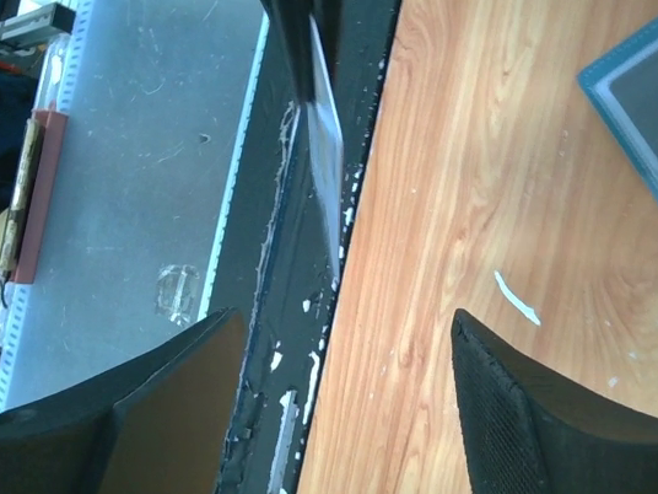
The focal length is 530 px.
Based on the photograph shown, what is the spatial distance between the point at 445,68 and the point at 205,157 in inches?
8.55

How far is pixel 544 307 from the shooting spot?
240 mm

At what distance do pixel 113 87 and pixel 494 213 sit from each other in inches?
18.05

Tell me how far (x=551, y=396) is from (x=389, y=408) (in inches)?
8.49

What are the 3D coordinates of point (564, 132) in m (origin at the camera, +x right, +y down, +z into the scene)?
(0.113, -0.055, 0.247)

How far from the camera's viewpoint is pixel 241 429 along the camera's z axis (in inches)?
14.35

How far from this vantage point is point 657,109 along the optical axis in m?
0.208

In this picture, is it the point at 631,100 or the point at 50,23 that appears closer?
the point at 631,100

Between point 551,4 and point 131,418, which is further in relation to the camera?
point 551,4

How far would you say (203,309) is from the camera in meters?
0.410

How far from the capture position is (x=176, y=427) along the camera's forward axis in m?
0.099

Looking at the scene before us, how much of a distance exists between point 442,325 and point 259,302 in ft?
0.467

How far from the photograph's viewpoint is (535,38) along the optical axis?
0.264 metres

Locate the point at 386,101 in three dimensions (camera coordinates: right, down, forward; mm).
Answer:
(36, -89, 323)

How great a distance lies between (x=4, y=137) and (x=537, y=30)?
90.0cm

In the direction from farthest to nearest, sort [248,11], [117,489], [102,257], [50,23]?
1. [50,23]
2. [102,257]
3. [248,11]
4. [117,489]

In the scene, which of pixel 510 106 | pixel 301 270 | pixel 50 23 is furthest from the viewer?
pixel 50 23

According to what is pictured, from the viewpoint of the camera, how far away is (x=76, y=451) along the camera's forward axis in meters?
0.066

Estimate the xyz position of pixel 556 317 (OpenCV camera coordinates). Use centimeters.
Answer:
(10.5, 3.3, 23.6)

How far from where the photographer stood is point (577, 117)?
0.243 meters

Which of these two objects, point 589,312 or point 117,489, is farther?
point 589,312

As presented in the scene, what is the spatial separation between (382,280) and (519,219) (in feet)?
0.285

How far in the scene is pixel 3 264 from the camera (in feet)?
1.999
